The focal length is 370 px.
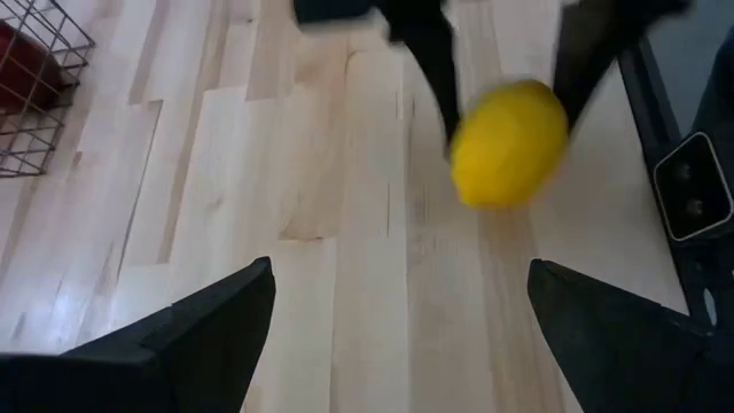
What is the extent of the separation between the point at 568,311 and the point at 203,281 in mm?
239

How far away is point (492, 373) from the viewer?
0.195m

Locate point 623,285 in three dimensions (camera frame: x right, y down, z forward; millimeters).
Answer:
(133, 40, 194)

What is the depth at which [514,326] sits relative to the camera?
7.89 inches

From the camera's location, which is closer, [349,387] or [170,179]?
[349,387]

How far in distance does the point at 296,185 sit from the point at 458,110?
133mm

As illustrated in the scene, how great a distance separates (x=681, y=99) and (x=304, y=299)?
25.6cm

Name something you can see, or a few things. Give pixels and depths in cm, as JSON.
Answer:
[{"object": "lemon", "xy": [512, 140], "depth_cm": 16.3}]

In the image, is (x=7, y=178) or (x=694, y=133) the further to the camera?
(x=7, y=178)

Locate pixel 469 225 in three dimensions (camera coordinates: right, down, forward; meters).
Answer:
(0.060, 0.009, 0.226)

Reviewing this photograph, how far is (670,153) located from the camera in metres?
0.182

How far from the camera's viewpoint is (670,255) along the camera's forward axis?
0.193 meters

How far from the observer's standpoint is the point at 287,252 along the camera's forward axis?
250 mm

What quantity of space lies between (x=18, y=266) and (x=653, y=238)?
46.2 centimetres

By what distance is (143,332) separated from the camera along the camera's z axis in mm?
64

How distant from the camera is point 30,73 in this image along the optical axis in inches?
13.72

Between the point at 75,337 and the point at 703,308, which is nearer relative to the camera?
the point at 703,308

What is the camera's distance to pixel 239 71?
12.79 inches
